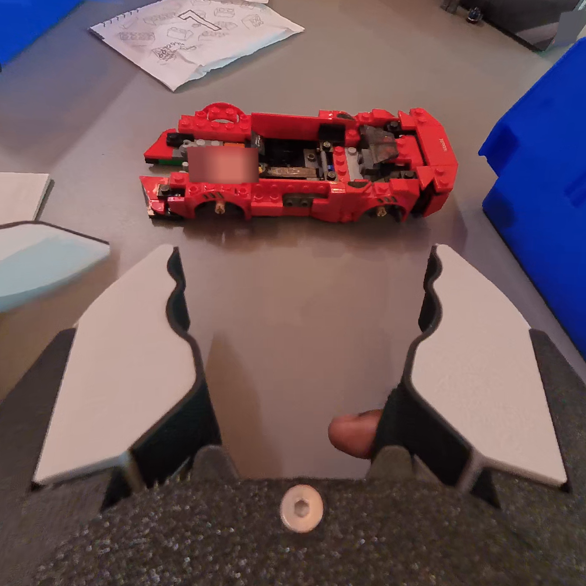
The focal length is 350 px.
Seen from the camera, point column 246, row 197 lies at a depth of 175 mm.
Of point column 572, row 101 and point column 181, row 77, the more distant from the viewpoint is point column 181, row 77.
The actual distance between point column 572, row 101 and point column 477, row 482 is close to 160 mm.
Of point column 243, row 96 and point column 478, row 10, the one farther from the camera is point column 478, row 10.
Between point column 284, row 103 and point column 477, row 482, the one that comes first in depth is point column 477, row 482.
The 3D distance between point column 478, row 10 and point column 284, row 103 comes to 245 mm.
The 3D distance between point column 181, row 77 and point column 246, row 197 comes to 129 mm.
